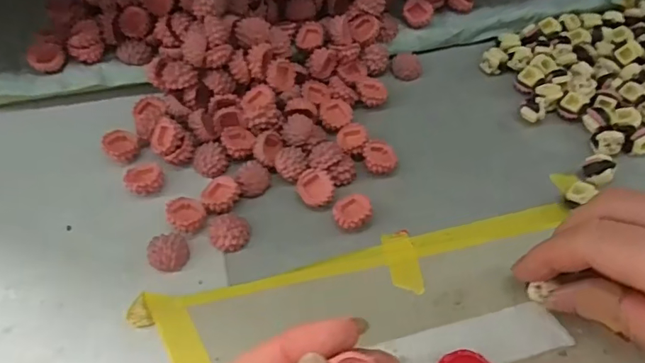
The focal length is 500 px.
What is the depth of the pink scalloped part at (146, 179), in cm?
26.9
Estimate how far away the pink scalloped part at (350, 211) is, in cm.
26.6
